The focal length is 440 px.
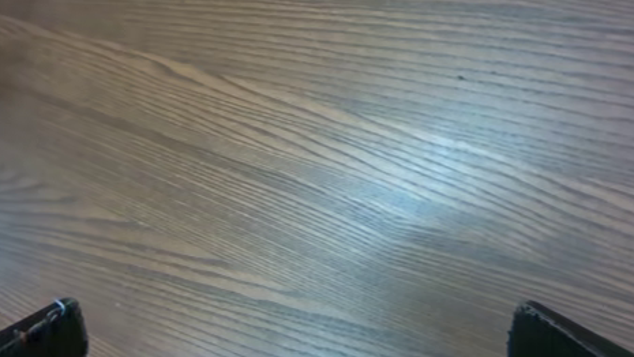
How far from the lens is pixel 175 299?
1.357 ft

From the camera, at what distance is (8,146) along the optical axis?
474 mm

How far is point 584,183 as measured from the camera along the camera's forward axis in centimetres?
34.0

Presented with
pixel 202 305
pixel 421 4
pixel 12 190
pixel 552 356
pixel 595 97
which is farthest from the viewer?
pixel 12 190

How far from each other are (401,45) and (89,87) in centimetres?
32.4

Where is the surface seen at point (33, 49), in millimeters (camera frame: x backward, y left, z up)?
(-475, 321, 146)

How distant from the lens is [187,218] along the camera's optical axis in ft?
1.364

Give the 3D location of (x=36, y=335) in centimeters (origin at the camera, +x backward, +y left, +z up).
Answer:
(-7.7, 5.0, -2.8)

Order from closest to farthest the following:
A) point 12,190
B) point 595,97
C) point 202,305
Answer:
point 595,97 → point 202,305 → point 12,190

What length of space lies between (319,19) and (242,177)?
0.161 m

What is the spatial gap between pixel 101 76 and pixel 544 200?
43.2cm

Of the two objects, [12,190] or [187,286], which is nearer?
[187,286]

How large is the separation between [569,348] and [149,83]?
434 mm

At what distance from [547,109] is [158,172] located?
346mm

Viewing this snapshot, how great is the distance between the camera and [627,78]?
0.337 m

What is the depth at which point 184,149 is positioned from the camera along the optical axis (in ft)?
1.382

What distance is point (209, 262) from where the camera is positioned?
16.05 inches

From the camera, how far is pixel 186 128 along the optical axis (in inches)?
16.63

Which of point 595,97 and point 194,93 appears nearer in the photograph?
point 595,97

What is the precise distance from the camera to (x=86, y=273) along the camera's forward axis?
1.442ft

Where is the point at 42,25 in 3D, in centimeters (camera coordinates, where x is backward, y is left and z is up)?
(-47.4, 31.0, 17.3)

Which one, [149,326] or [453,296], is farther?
[149,326]

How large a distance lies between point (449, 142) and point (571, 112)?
0.092 meters
